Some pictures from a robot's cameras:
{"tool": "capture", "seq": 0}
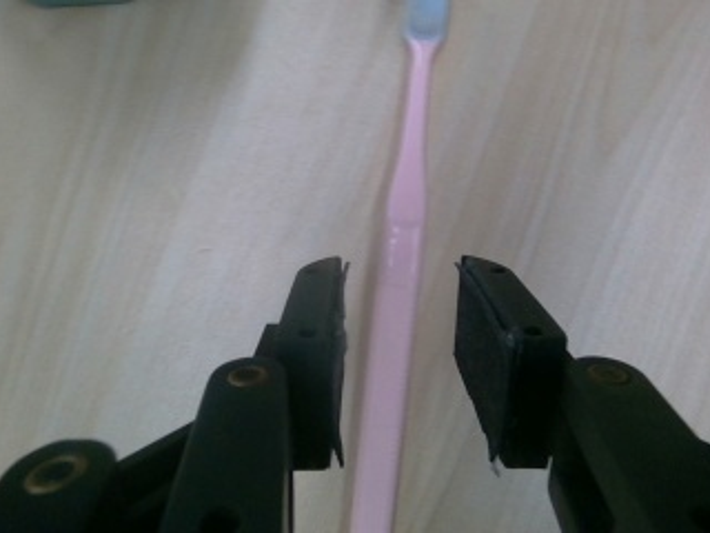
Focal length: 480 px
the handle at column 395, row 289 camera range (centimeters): 15.0
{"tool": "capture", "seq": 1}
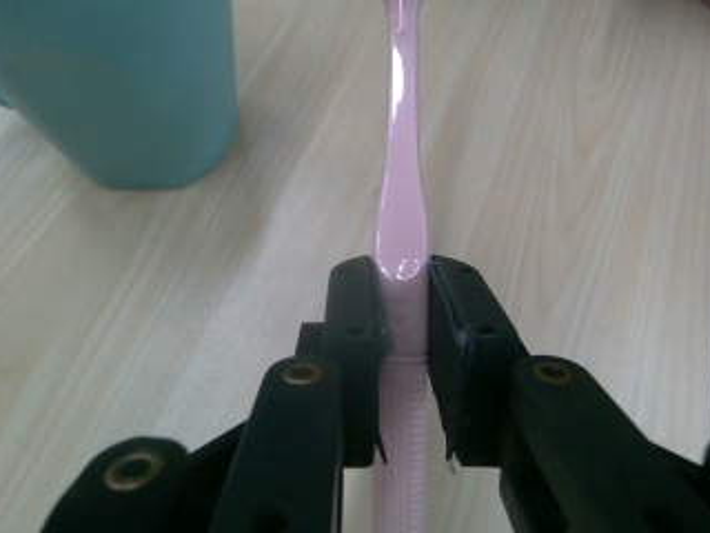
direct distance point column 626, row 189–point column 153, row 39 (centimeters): 20.3
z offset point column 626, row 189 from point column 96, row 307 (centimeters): 4.5
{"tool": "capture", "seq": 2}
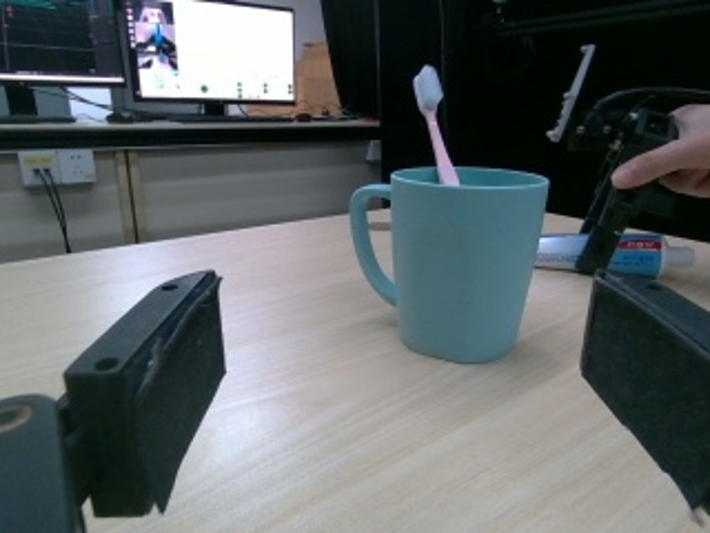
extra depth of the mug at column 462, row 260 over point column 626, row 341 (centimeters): 16.4
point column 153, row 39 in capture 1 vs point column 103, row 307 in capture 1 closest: point column 153, row 39 in capture 1
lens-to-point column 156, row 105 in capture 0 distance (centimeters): 14.8
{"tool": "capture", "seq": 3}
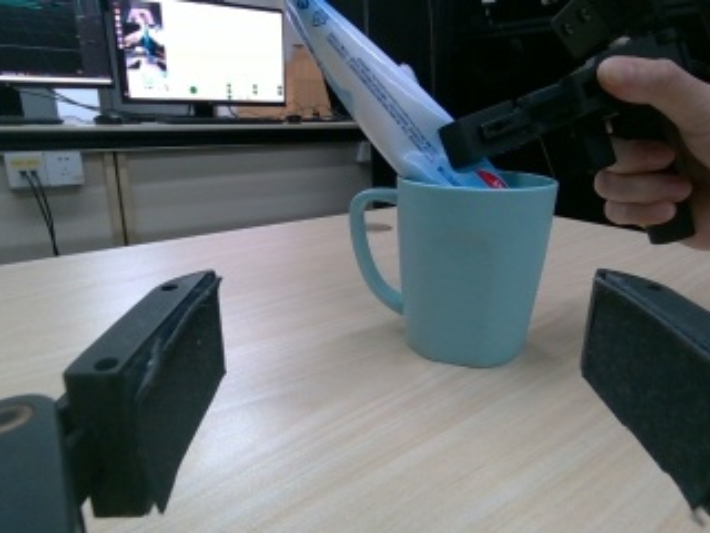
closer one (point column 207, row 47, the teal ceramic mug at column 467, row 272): teal ceramic mug at column 467, row 272
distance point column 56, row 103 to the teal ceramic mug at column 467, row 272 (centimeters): 175.5
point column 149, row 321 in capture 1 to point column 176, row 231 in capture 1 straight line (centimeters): 3.7
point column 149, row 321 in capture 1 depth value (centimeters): 17.5
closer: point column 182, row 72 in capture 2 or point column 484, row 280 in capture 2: point column 484, row 280 in capture 2
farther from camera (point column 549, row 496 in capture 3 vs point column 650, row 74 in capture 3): point column 650, row 74 in capture 3
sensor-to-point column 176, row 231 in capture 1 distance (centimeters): 19.0
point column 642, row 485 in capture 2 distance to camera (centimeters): 18.4
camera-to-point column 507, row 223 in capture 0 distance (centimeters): 15.2
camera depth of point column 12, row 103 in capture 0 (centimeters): 14.7
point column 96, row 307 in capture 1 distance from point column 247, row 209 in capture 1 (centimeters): 6.7
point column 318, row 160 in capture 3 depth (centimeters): 175.8
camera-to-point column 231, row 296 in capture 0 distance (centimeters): 14.9
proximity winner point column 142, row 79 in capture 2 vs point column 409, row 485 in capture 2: point column 409, row 485 in capture 2
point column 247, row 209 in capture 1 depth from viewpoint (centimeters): 19.7
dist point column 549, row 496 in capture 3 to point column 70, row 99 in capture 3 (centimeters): 184.0
